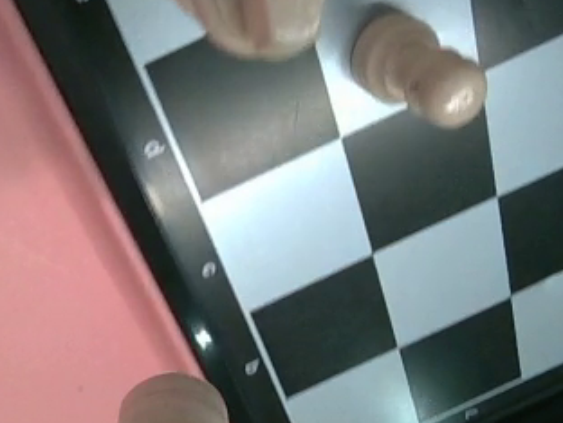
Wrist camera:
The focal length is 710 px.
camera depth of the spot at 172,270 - 15.3 cm
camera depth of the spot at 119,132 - 13.4 cm
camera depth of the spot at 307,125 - 14.8 cm
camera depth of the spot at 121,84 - 13.0 cm
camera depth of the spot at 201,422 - 10.3 cm
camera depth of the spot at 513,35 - 15.5 cm
